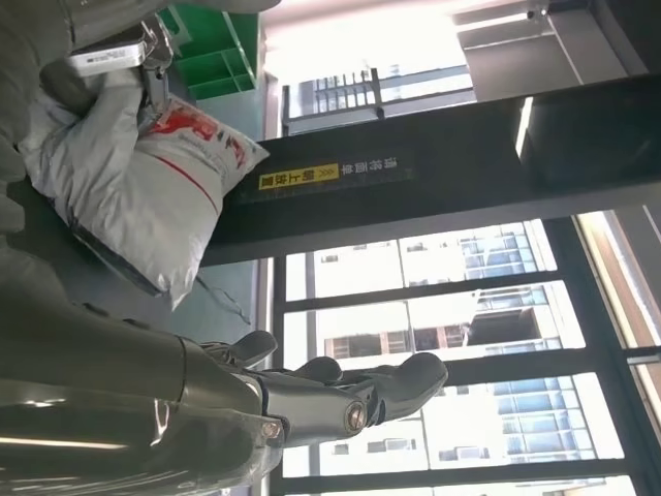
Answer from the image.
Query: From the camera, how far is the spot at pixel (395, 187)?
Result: Approximately 45 cm
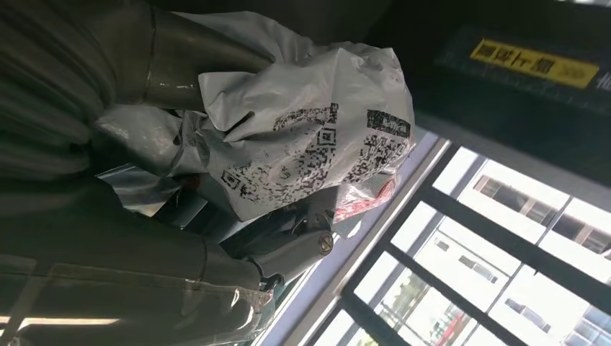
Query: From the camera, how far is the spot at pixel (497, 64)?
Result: Approximately 26 cm
